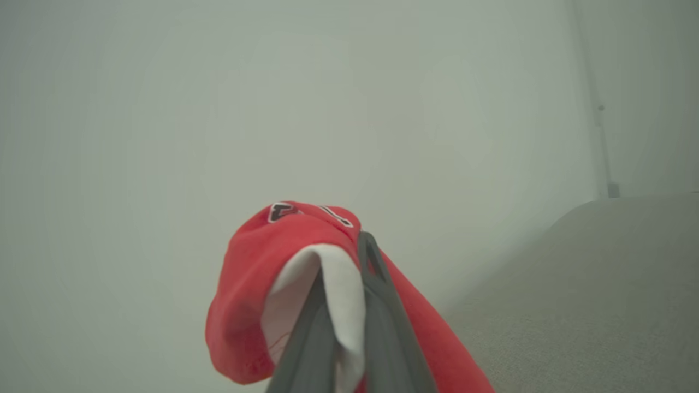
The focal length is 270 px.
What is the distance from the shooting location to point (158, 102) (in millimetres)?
351

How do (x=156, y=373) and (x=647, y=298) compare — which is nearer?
(x=647, y=298)

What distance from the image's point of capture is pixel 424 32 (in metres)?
0.558

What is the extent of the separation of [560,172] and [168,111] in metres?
1.031

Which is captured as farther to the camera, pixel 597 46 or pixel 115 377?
pixel 597 46

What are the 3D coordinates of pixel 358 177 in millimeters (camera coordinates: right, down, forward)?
(20, -35, 501)

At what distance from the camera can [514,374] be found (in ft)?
0.957

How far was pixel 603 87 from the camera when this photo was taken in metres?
0.887

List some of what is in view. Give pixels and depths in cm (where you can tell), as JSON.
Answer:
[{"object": "clothing", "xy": [246, 284]}, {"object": "seat", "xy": [601, 284], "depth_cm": 35.3}]

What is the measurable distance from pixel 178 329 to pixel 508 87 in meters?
0.874

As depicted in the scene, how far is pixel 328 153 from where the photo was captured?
18.59 inches

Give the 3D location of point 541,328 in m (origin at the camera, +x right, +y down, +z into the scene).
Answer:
(0.246, 0.168, 0.332)

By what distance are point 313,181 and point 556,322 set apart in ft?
1.289

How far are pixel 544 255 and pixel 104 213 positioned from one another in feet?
2.207

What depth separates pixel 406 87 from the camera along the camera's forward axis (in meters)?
0.543

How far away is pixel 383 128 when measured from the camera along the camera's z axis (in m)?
0.521

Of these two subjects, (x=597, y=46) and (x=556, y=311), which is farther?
(x=597, y=46)

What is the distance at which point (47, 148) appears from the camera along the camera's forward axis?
300mm
